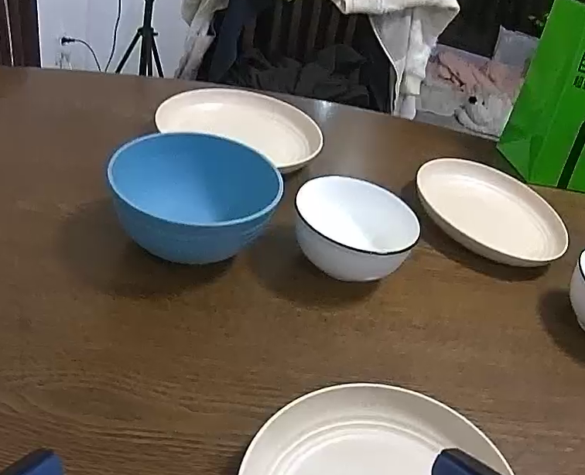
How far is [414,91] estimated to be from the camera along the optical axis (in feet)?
5.106

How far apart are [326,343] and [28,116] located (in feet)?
1.547

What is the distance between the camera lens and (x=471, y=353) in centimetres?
48.8

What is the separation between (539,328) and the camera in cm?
53.8

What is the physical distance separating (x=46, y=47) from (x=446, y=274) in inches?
53.68

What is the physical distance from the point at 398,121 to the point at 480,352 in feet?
1.488

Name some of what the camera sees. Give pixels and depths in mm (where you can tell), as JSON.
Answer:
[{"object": "white bowl", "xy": [357, 238]}, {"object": "blue bowl", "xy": [195, 196], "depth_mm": 544}]

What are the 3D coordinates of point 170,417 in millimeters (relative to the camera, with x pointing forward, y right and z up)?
(372, -82, -121)

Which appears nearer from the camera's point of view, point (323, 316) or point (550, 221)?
point (323, 316)

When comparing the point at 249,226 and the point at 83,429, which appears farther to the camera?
the point at 249,226

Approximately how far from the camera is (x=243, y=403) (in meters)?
0.395

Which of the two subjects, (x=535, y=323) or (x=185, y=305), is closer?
(x=185, y=305)

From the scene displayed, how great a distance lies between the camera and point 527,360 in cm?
49.7

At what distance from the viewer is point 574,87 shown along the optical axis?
719mm

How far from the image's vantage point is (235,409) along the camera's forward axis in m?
0.389

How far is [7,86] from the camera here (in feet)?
2.367

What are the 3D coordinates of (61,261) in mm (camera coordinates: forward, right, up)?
(471, -197, -17)

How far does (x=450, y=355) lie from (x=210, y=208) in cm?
25.7
